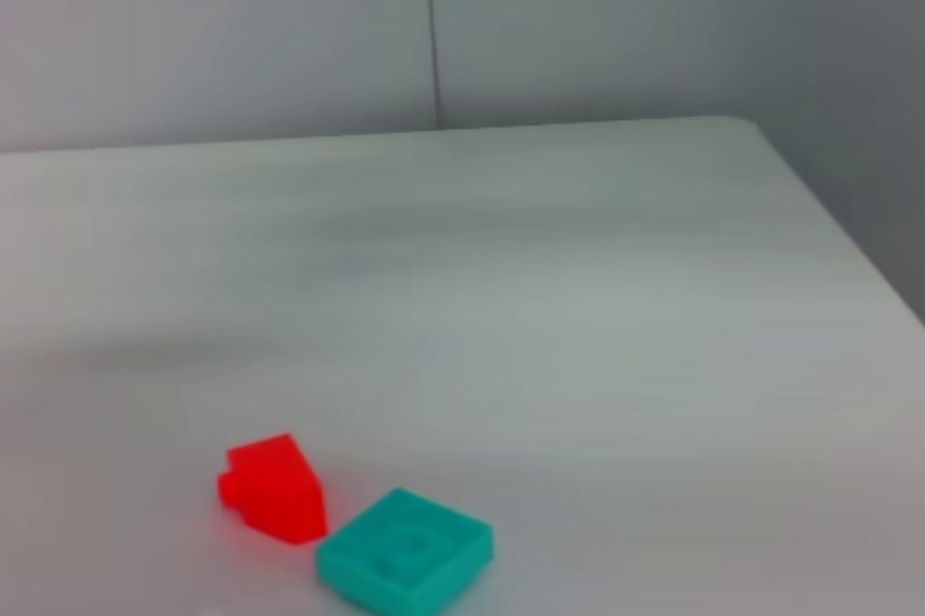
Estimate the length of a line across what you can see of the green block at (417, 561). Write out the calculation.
Actual span: about 3.4 cm
Endpoints: (346, 526), (466, 586)
Span in pixels = sqrt((466 - 346)^2 + (586 - 526)^2) = 134 px
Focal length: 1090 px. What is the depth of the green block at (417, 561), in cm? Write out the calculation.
Distance from the camera = focal length * actual span / span in pixels = 1090 * 3.4 / 134 = 27.7 cm
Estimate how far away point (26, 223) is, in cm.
59.2
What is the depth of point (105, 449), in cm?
35.1
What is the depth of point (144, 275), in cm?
50.1
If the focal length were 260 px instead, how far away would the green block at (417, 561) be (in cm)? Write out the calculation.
Distance from the camera = focal length * actual span / span in pixels = 260 * 3.4 / 134 = 6.6 cm
